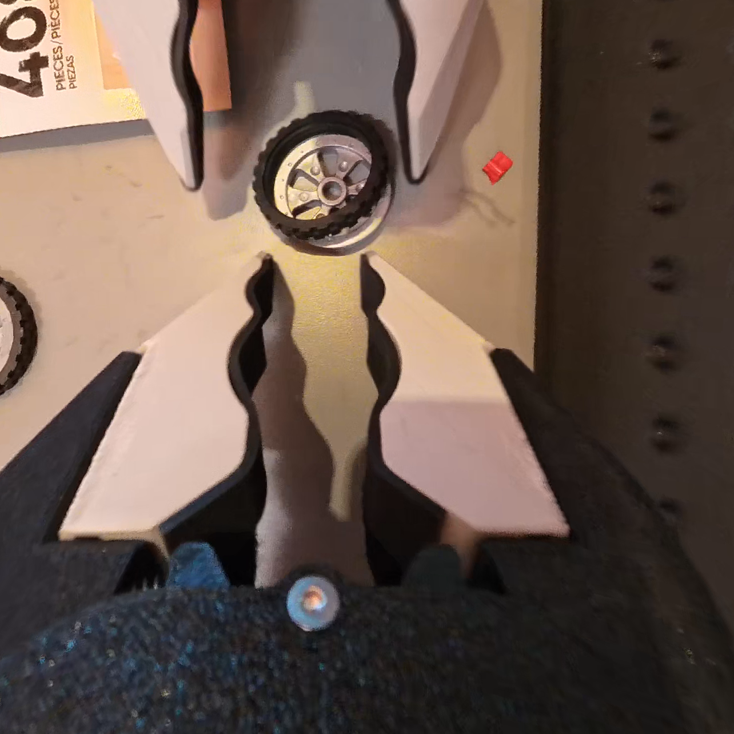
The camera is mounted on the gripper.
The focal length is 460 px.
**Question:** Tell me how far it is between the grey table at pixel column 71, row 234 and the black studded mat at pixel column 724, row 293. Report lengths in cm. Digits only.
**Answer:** 20.6

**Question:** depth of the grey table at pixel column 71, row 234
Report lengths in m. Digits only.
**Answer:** 0.149

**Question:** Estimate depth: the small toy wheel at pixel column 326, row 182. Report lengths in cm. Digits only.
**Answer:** 14.7

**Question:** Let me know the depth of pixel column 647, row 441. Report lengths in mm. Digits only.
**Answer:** 138

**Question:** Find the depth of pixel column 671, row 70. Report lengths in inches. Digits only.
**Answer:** 5.3

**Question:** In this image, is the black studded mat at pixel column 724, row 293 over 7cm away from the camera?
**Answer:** yes

